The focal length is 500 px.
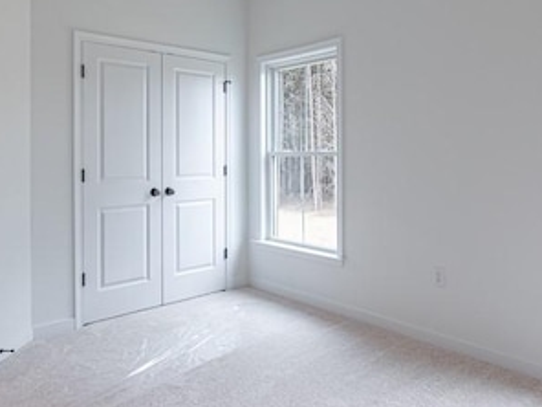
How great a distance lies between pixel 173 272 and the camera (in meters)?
4.36

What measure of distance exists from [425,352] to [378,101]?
1722 mm

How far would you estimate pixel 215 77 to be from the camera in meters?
4.45

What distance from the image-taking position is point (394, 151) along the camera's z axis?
3.44 metres

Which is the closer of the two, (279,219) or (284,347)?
(284,347)

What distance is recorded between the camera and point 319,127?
4.14 meters

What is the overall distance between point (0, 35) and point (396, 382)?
3.12 metres

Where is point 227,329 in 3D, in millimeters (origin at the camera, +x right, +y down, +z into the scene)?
(-286, 878, 3724)

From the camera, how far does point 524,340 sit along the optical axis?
2825 mm

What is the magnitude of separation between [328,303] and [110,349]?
1.63 m

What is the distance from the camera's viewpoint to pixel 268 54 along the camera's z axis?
438 centimetres

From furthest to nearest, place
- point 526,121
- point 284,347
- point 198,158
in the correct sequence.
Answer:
point 198,158 > point 284,347 > point 526,121

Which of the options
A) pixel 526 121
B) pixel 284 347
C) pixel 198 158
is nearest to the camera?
pixel 526 121

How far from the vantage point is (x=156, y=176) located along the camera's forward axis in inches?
164

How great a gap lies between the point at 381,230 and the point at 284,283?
1.22 metres

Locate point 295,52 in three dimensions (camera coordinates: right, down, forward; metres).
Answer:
(0.22, -1.29, 4.11)

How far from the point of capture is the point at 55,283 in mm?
3726

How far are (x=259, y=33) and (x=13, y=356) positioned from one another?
122 inches

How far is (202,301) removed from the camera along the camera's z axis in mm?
4397

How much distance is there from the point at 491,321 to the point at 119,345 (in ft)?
7.79

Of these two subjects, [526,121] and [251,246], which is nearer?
[526,121]

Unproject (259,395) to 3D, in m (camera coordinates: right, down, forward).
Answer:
(-0.04, 0.99, 2.75)
